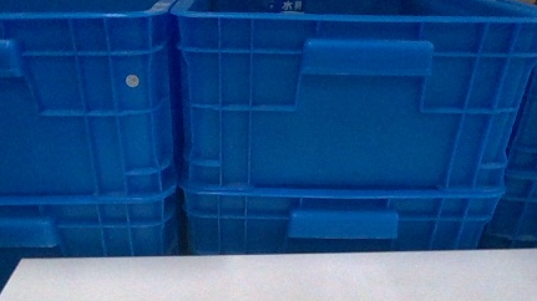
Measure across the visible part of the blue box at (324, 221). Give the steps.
Actual size: about 30.1 cm
Endpoints: (188, 221), (487, 222)
Size in pixels = sqrt((487 - 188)^2 + (222 - 221)^2) = 299 px
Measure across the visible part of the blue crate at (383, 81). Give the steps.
Actual size: about 29.9 cm
Endpoints: (184, 79), (526, 83)
Size in pixels = sqrt((526 - 184)^2 + (83 - 79)^2) = 342 px
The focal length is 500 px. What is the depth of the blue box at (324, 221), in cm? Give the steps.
Depth = focal length * actual size / size in pixels = 500 * 30.1 / 299 = 50.3 cm
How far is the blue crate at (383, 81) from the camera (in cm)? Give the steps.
Depth = focal length * actual size / size in pixels = 500 * 29.9 / 342 = 43.7 cm
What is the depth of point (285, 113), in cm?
44.2
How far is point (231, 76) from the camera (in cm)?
42.5
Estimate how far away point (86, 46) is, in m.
0.38
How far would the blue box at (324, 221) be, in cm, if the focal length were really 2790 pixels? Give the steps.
Depth = focal length * actual size / size in pixels = 2790 * 30.1 / 299 = 280.9 cm
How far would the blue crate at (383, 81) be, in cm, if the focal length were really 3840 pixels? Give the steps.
Depth = focal length * actual size / size in pixels = 3840 * 29.9 / 342 = 335.7 cm
